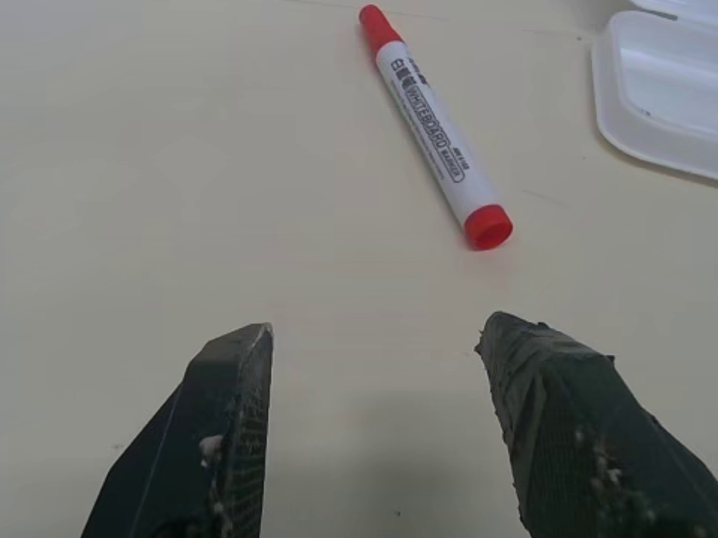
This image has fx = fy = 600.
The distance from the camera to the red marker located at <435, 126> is 19.6 centimetres.
